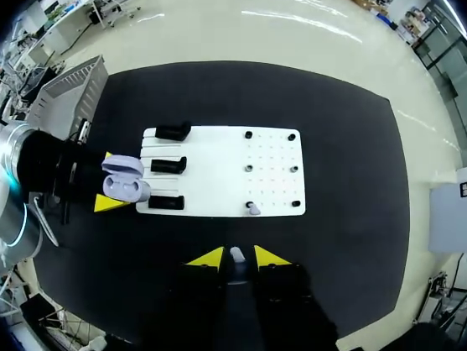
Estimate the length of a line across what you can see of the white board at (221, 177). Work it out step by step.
Actual size: about 15.7 cm
Edges: (221, 216), (223, 126)
Size in pixels = sqrt((223 - 221)^2 + (216 - 126)^2) = 90 px
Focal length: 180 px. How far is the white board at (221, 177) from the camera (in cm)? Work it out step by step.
Distance from the camera = focal length * actual size / size in pixels = 180 * 15.7 / 90 = 31.4 cm
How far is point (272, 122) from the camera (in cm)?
32.1
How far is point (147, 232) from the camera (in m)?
0.266
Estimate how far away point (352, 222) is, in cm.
30.6
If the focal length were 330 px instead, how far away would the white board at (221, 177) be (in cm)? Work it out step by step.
Distance from the camera = focal length * actual size / size in pixels = 330 * 15.7 / 90 = 57.6 cm
